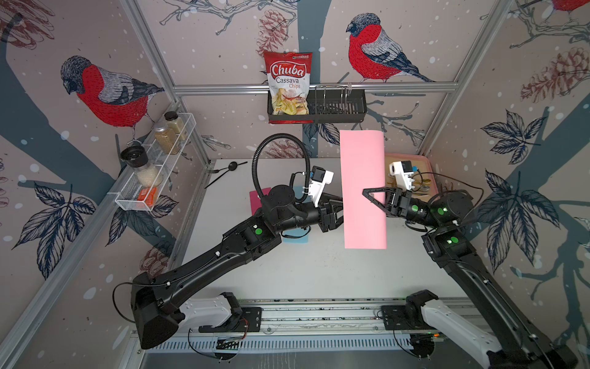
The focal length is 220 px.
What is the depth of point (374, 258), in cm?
87.1
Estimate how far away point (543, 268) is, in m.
0.641
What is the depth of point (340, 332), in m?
0.726
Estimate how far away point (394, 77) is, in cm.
95.2
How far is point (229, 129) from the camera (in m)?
1.119
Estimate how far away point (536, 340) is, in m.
0.388
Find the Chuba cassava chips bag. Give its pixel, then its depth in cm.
(288, 74), 83.2 cm
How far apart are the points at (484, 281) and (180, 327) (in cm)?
61.5
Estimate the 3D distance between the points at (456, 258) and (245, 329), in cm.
65.2
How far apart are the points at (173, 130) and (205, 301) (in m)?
0.572
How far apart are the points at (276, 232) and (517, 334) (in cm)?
47.7
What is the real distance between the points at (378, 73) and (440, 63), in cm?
24.4
